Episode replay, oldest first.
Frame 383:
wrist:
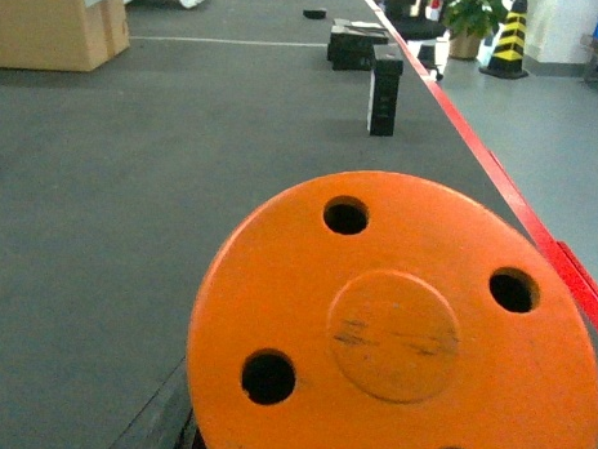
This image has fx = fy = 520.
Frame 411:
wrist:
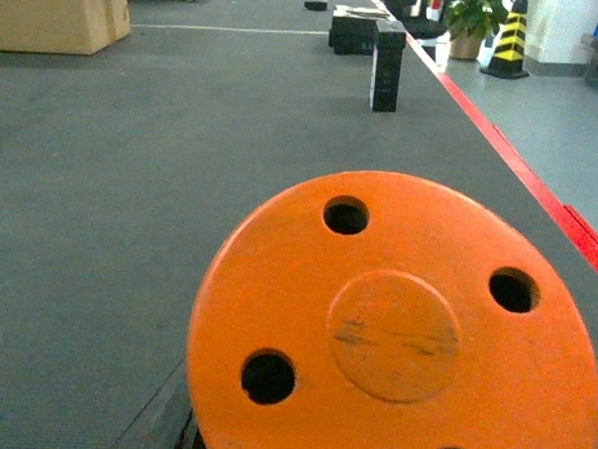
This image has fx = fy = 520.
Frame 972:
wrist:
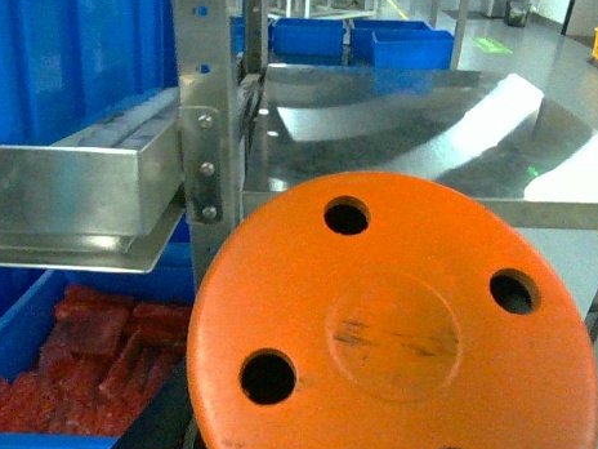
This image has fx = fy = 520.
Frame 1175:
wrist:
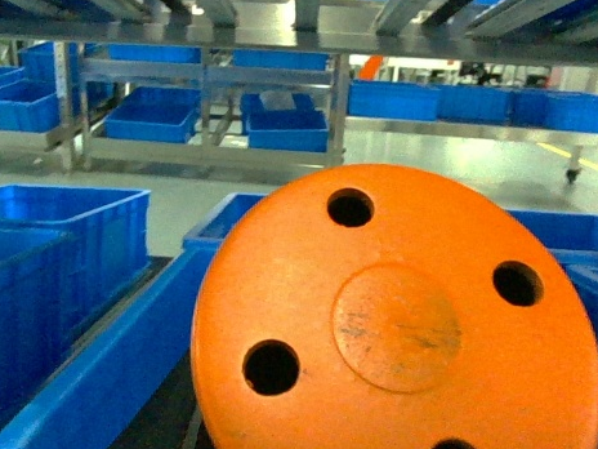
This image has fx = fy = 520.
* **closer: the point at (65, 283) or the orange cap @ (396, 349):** The orange cap @ (396, 349).
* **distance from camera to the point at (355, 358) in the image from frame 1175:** 2.7 inches.
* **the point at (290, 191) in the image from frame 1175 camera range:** 2.9 inches.
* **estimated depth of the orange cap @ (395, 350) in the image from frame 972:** 3.1 inches.
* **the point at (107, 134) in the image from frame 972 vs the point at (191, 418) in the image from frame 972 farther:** The point at (107, 134) in the image from frame 972.
